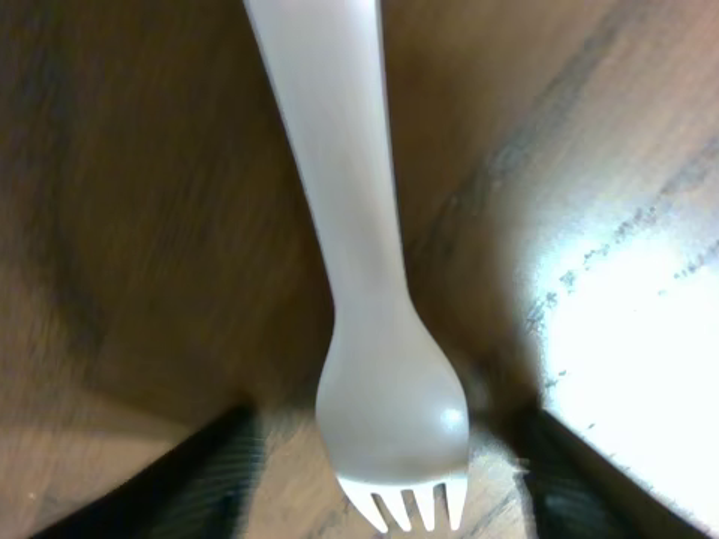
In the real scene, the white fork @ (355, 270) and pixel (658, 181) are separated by 4.9 cm, point to point.
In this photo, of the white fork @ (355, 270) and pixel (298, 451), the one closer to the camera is the white fork @ (355, 270).
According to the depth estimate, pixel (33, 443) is 10.3 cm from the camera.
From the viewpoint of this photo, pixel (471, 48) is 6.7 cm away.
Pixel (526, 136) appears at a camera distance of 7.1 cm.
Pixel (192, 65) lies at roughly 7.1 cm from the camera.
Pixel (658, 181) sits 7.1 cm from the camera.
